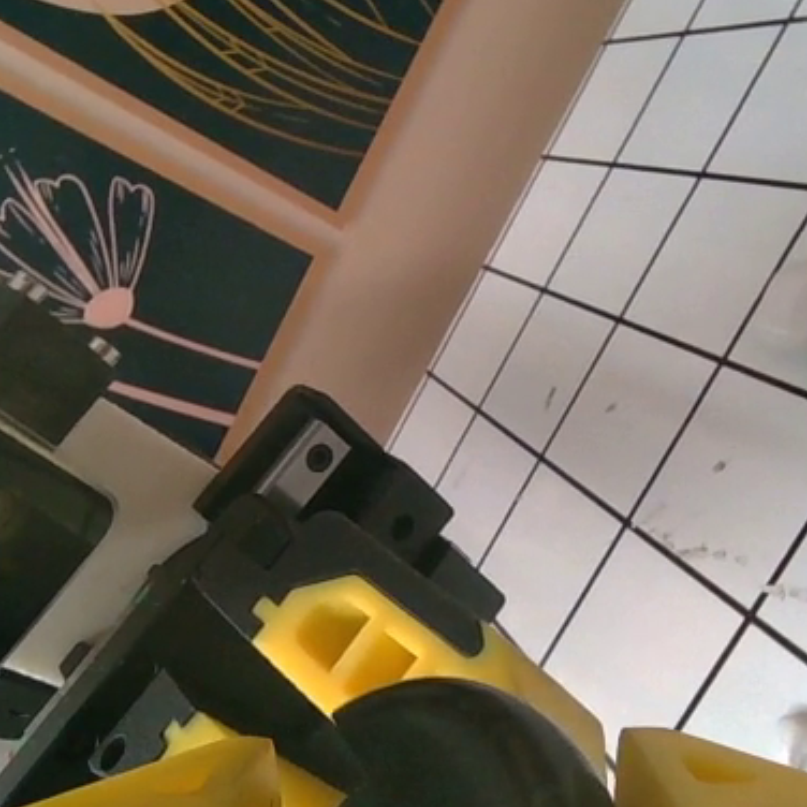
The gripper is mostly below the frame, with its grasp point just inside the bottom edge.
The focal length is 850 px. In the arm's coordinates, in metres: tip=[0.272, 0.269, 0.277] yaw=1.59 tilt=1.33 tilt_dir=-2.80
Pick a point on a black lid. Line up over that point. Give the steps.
Black lid: at (492, 799)
Spot straight below the gripper: (445, 776)
Offset right in the image ≈ 0.012 m
Offset up in the image ≈ -0.007 m
Image right, in the arm's axes = (cos(yaw), sin(yaw)) = (cos(1.59), sin(1.59)) = (-0.019, 1.000)
Image up, in the arm's axes = (-sin(yaw), cos(yaw)) = (-1.000, -0.019)
Move = offset right × image right + offset up × image up = 0.012 × (-0.019, 1.000) + (-0.007) × (-1.000, -0.019) = (0.007, 0.012) m
Goal = tip + move = (0.272, 0.269) + (0.007, 0.012) = (0.279, 0.281) m
Length of the move = √(0.007² + 0.012²) = 0.014 m
Already lined up (within 0.02 m)? 0.014 < 0.02, so yes
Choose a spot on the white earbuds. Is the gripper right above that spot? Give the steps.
White earbuds: at (797, 732)
Spot straight below the gripper: (445, 776)
Offset right in the image ≈ -0.101 m (measured in the arm's xy plane; from this camera angle, the point appears right of the landing spot)
Offset up in the image ≈ 0.103 m
Image right, in the arm's axes = (cos(yaw), sin(yaw)) = (cos(1.59), sin(1.59)) = (-0.019, 1.000)
Image up, in the arm's axes = (-sin(yaw), cos(yaw)) = (-1.000, -0.019)
Move = offset right × image right + offset up × image up = -0.101 × (-0.019, 1.000) + 0.103 × (-1.000, -0.019) = (-0.101, -0.103) m
Goal = tip + move = (0.272, 0.269) + (-0.101, -0.103) = (0.171, 0.166) m
Length of the move = √((-0.101)² + (-0.103)²) = 0.144 m
Lined up (within 0.02 m)? 0.144 ≥ 0.02, so no
